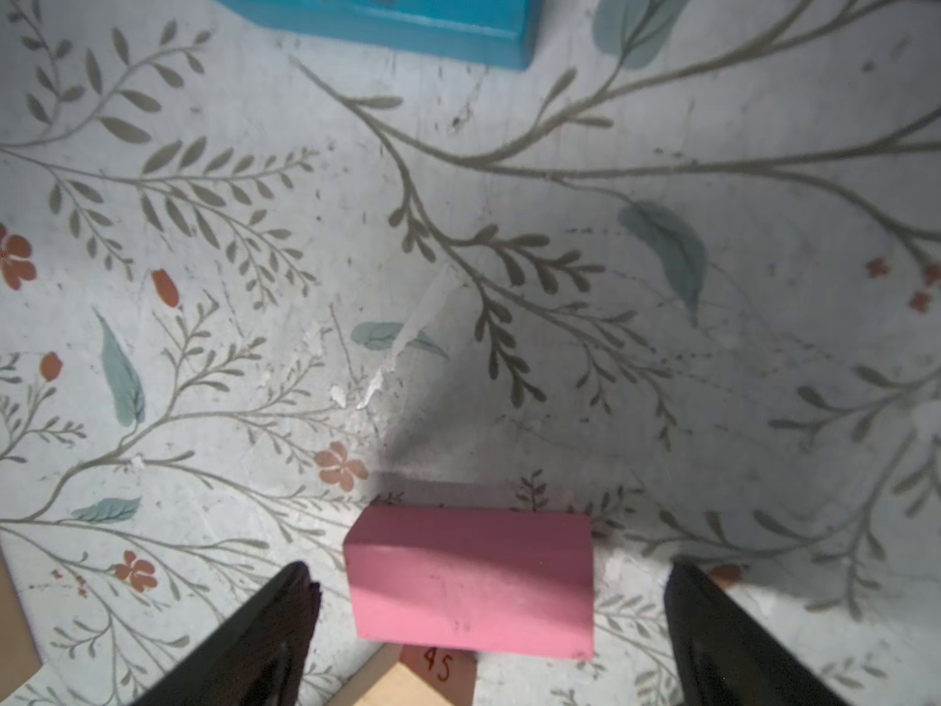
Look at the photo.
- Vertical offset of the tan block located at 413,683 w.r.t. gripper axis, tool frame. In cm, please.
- down 3.4 centimetres
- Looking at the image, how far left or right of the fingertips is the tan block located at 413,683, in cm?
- left 2.2 centimetres
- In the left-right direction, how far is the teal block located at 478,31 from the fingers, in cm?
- left 0.4 centimetres
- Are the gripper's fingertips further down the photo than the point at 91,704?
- no
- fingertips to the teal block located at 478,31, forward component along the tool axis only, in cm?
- 2.0 centimetres
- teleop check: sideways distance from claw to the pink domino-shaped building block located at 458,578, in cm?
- left 0.9 centimetres
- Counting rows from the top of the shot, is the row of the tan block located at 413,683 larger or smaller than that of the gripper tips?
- larger
